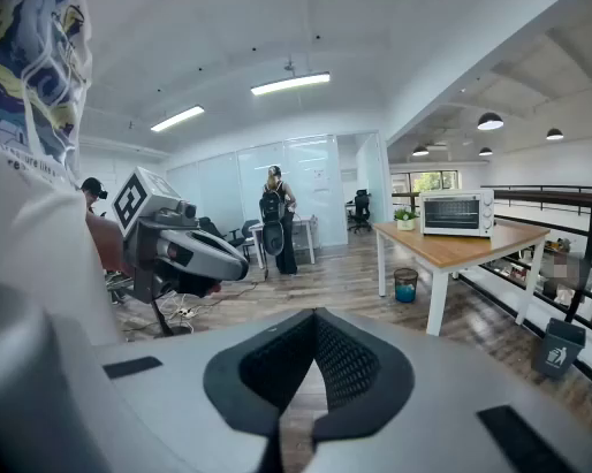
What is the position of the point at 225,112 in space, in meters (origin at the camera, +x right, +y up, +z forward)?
(-1.576, 2.585, 3.107)

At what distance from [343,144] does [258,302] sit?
11.425 feet

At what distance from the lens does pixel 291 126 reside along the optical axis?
3160 mm

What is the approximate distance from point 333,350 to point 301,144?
376.1 centimetres

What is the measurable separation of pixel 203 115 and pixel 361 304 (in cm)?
449.6

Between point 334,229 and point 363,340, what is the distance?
368.7 centimetres

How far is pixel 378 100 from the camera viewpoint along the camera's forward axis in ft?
8.941

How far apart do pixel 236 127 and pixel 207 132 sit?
683 mm

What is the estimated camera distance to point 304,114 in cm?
304.2

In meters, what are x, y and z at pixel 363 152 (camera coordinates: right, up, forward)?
(1.495, 1.904, 3.474)

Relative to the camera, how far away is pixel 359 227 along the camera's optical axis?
3894 millimetres

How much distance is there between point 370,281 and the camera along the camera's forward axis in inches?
72.56

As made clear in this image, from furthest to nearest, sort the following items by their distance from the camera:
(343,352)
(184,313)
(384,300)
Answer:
1. (184,313)
2. (384,300)
3. (343,352)

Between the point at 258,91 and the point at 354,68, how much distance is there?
1839 millimetres

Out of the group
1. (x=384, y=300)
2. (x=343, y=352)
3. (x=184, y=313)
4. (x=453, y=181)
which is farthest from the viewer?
(x=453, y=181)

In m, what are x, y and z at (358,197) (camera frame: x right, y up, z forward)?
(1.455, 0.911, 3.812)

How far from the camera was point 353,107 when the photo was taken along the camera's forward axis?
286.4cm

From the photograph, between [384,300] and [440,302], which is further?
[384,300]

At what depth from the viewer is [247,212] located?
3710 mm

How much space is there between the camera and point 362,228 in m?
4.025

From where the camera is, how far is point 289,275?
2.380 metres

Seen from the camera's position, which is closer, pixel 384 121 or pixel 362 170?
pixel 384 121

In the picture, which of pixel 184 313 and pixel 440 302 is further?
pixel 184 313
